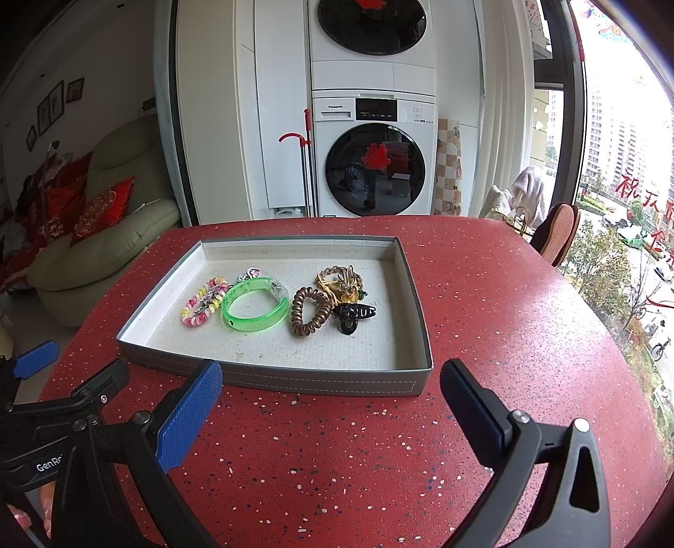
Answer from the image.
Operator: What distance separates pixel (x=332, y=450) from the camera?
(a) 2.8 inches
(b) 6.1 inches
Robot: b
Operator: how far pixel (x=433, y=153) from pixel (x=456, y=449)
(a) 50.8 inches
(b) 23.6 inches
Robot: a
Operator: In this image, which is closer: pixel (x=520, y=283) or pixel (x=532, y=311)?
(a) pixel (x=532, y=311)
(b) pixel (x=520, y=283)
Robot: a
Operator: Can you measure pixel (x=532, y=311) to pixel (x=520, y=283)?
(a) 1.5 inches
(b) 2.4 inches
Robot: b
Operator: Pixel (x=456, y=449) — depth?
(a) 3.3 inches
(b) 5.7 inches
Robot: b
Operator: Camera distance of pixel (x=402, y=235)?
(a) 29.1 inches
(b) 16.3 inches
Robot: b
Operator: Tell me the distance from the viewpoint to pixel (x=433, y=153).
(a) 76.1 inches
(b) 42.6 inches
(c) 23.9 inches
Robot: b
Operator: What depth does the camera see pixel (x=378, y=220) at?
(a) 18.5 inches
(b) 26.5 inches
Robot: a
